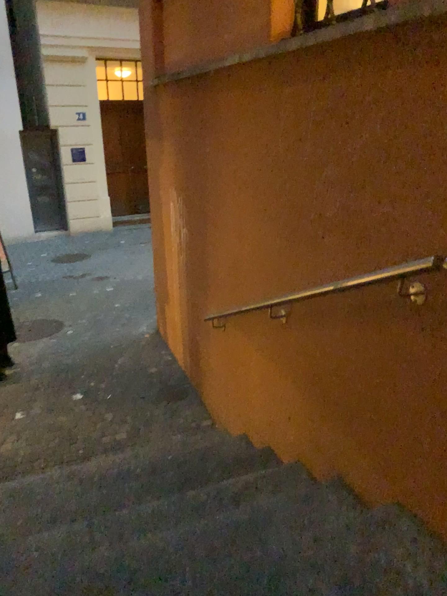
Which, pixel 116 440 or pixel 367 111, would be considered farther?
pixel 116 440

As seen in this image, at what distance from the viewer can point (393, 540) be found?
1556 millimetres

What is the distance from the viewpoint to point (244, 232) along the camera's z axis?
108 inches

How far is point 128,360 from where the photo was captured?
4766 mm

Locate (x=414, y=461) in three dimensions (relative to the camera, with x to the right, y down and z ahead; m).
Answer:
(0.63, 0.55, 1.61)

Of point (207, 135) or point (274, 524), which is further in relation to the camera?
point (207, 135)

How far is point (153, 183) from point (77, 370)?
1875mm

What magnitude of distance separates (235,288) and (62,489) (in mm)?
1477

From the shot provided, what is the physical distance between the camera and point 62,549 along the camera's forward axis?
1.90 meters

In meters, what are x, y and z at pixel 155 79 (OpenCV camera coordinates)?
(-0.57, -1.81, 4.20)

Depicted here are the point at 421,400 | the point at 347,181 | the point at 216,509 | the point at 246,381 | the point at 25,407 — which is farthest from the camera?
the point at 25,407

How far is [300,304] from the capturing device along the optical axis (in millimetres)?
2270

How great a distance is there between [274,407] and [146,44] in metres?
3.45

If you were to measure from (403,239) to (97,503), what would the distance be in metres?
1.87

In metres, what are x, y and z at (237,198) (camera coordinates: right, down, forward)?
(0.08, -0.53, 2.77)

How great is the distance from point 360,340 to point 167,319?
3233 mm

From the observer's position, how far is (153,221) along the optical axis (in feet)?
15.4

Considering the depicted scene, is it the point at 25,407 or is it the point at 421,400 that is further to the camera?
the point at 25,407

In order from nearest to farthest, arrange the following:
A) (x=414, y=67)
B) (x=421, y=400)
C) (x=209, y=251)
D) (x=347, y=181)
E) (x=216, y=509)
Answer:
1. (x=414, y=67)
2. (x=421, y=400)
3. (x=347, y=181)
4. (x=216, y=509)
5. (x=209, y=251)

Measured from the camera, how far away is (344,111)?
1.73m

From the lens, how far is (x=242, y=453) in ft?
9.43

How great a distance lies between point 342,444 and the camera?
203 centimetres

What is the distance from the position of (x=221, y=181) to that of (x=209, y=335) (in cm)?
114
